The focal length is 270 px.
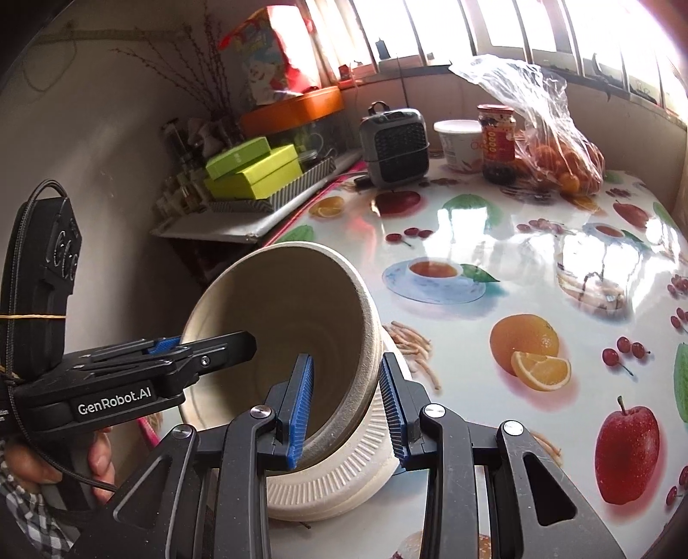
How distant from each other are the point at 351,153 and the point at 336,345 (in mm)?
693

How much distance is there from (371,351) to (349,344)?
3.7 cm

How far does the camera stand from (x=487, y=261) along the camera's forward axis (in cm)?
25.2

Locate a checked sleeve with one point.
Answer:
[26,516]

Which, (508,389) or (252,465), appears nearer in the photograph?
(252,465)

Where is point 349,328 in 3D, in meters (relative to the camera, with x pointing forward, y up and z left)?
(0.138, -0.019, -0.003)

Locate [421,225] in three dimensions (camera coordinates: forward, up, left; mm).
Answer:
(331, 88, -102)

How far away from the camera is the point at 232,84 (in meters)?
0.632

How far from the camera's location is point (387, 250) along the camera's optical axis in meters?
0.312

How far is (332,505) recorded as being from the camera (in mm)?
113

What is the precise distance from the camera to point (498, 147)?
322 millimetres

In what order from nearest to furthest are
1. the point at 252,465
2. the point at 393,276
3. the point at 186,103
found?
1. the point at 252,465
2. the point at 393,276
3. the point at 186,103

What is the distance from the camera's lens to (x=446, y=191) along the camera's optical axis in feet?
1.245

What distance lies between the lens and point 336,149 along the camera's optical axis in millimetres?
688

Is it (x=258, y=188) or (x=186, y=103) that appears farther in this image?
(x=186, y=103)

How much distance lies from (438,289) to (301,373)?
185 mm

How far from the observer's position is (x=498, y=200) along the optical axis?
1.076ft

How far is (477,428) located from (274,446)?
6.5cm
